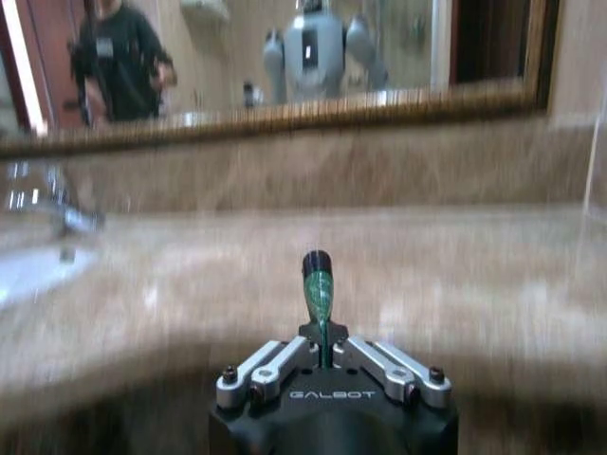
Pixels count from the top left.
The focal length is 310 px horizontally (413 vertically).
Operator: Which object lies further away from the lens, pixel (x=222, y=326) or pixel (x=120, y=187)?
Robot: Pixel (x=120, y=187).
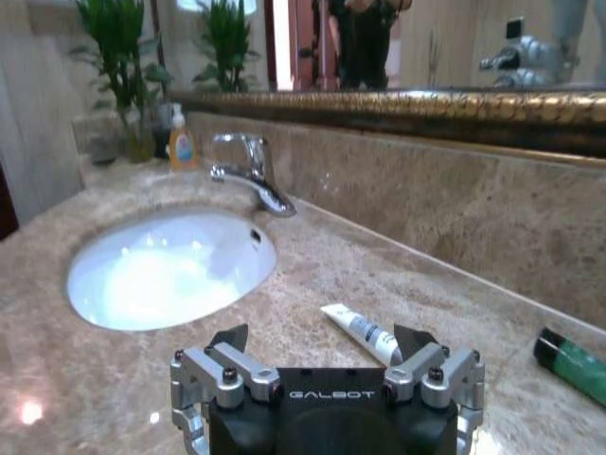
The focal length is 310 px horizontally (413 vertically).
Operator: Which object lies further away from the lens, pixel (x=448, y=72) or pixel (x=434, y=98)?
Robot: Pixel (x=448, y=72).
